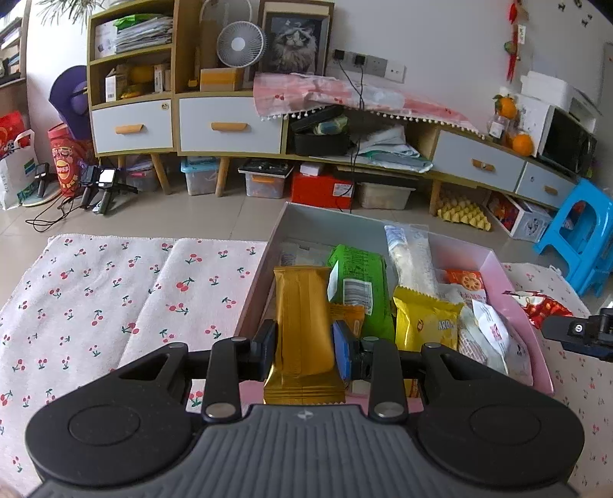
farther from camera: the pink box at (x=538, y=356) than the point at (x=176, y=61)? Format: JSON

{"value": false}

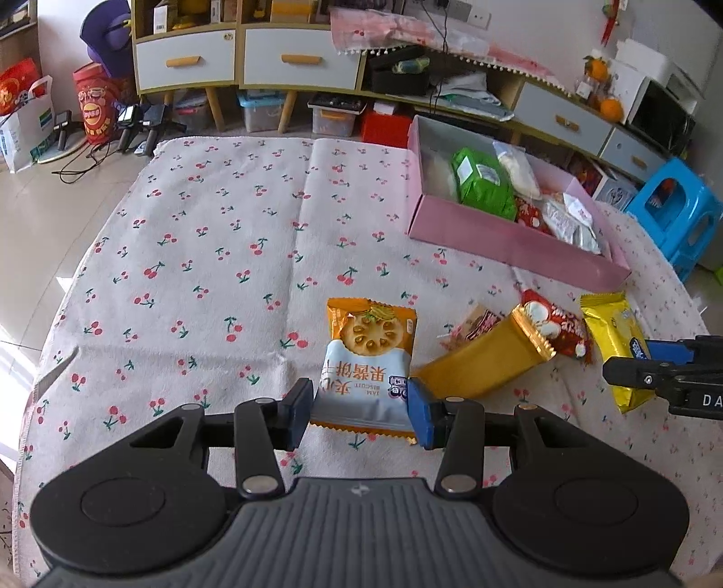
farther from camera: the long gold foil packet at (x=478, y=362) than the pink cardboard box at (x=519, y=246)? Format: JSON

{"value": false}

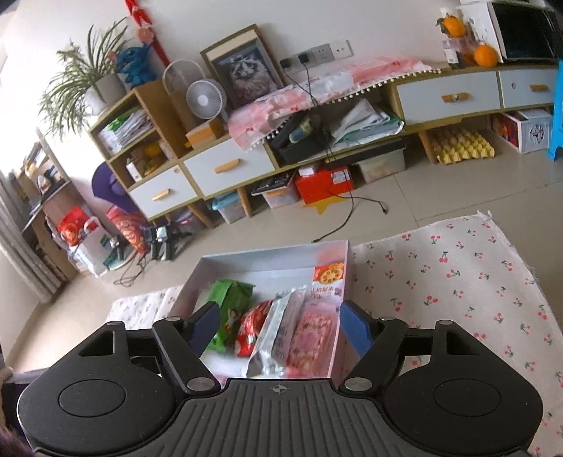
farther from camera: the orange cracker packet at (x=326, y=281) than the silver packet at (x=276, y=331)? Format: JSON

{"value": true}

